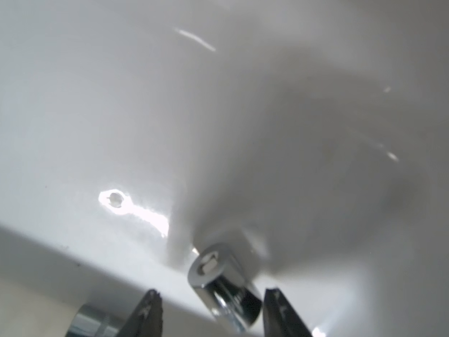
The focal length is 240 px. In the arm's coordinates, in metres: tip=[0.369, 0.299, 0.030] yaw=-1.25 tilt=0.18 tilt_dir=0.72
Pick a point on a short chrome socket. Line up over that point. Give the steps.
Short chrome socket: at (224, 290)
Where the gripper would land: (205, 301)
Error right in the picture ≈ 0.007 m
Error up in the picture ≈ 0.006 m
Picture right, in the arm's axes = (cos(yaw), sin(yaw)) = (cos(-1.25), sin(-1.25)) = (0.315, -0.949)
Picture up, in the arm's axes = (-sin(yaw), cos(yaw)) = (0.949, 0.315)
Move = error right × picture right + error up × picture up = 0.007 × (0.315, -0.949) + 0.006 × (0.949, 0.315) = (0.008, -0.005) m
Target = tip + move = (0.369, 0.299) + (0.008, -0.005) = (0.377, 0.294) m
Length of the move = √(0.008² + (-0.005)²) = 0.009 m
Lined up to begin with (within 0.02 m)? 0.009 < 0.02, so yes
